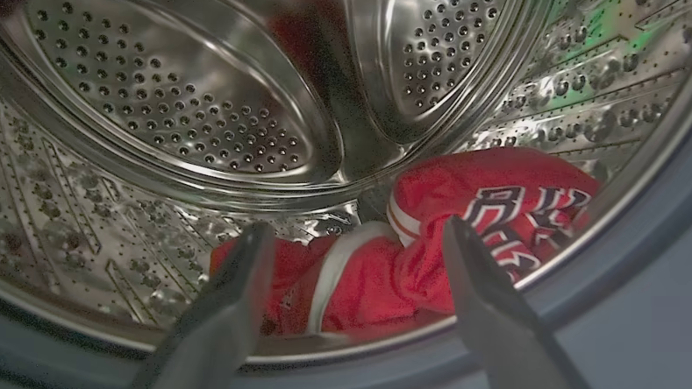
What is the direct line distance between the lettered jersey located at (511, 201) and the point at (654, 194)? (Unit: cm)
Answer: 7.1cm.
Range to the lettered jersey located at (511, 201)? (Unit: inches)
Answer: 9.8in.
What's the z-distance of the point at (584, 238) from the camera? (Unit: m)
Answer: 0.222m.
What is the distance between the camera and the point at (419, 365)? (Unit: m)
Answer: 0.216m.
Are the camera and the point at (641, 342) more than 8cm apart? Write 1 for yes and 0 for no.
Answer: 1
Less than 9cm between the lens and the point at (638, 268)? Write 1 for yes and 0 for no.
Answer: 0
